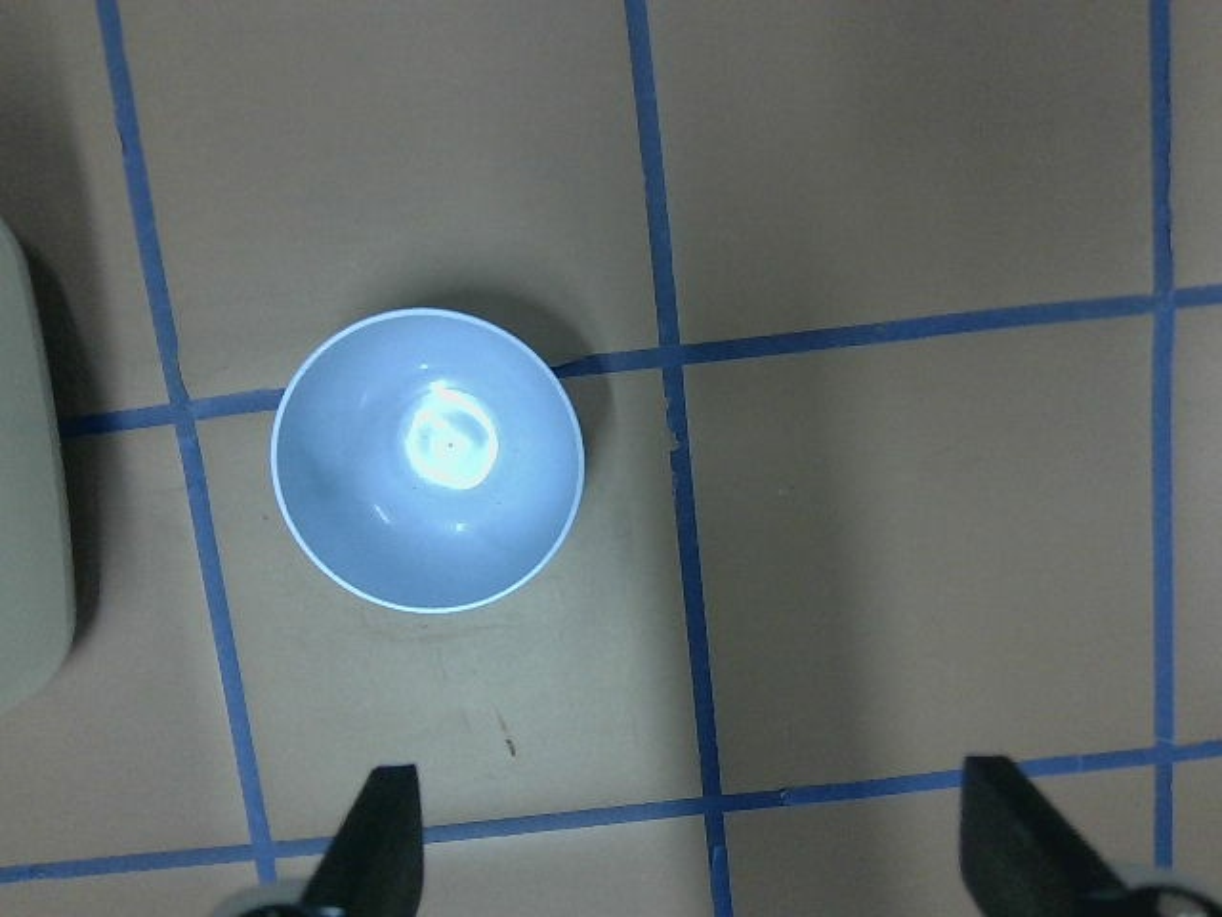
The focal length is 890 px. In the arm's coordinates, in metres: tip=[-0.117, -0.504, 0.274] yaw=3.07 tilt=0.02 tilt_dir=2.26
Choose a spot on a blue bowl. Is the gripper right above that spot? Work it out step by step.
Blue bowl: pixel (430, 459)
Going straight down, the gripper lands at: (637, 503)
Error right in the image ~ -0.101 m
Error up in the image ~ 0.025 m
Image right, in the arm's axes = (cos(yaw), sin(yaw)) = (cos(3.07), sin(3.07)) = (-0.997, 0.072)
Image up, in the arm's axes = (-sin(yaw), cos(yaw)) = (-0.072, -0.997)
Move = error right * image right + error up * image up = -0.101 * (-0.997, 0.072) + 0.025 * (-0.072, -0.997) = (0.099, -0.032) m
Goal = tip + move = (-0.117, -0.504) + (0.099, -0.032) = (-0.018, -0.536) m
Length of the move = sqrt(0.099**2 + (-0.032)**2) = 0.104 m
Lined up (within 0.02 m)? 0.104 >= 0.02, so no
